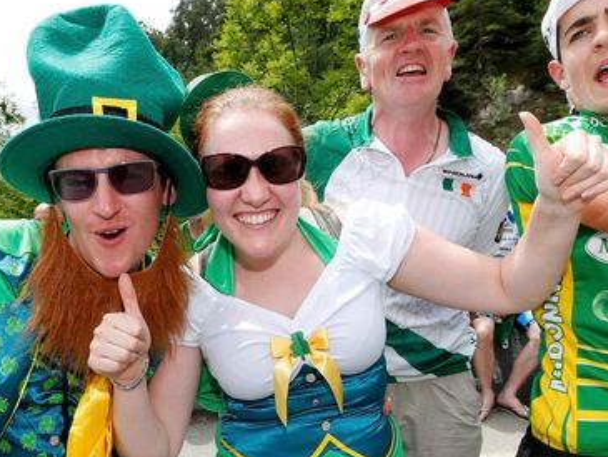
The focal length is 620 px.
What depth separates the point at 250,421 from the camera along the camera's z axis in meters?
1.56

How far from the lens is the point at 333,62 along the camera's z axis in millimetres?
18521

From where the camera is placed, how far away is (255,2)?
18.6m

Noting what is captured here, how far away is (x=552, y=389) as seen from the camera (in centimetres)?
162

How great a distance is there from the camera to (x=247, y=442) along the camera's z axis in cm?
154

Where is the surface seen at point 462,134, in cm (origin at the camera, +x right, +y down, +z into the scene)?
(66, -39, 271)

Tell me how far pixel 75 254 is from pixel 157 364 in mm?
366

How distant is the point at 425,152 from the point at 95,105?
162 cm

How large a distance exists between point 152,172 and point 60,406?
2.07ft

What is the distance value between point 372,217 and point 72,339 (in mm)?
849

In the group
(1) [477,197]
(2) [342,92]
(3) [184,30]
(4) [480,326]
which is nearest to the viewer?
(1) [477,197]

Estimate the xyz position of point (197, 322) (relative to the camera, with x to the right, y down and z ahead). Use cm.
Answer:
(-28, 25, 159)

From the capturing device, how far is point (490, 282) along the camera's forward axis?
5.21 feet

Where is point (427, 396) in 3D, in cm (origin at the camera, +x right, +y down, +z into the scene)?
(52, 71, 260)

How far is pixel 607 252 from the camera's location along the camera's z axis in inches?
61.2

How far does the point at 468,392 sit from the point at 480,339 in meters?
2.91

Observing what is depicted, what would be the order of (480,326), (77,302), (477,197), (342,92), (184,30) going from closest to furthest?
1. (77,302)
2. (477,197)
3. (480,326)
4. (342,92)
5. (184,30)

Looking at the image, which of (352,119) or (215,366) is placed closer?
(215,366)

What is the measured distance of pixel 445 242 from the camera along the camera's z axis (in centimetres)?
173

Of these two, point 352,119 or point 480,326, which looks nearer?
point 352,119

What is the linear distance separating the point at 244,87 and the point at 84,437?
1.08 meters

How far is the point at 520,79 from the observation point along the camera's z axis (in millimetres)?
28979

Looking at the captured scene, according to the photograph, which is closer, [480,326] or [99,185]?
[99,185]
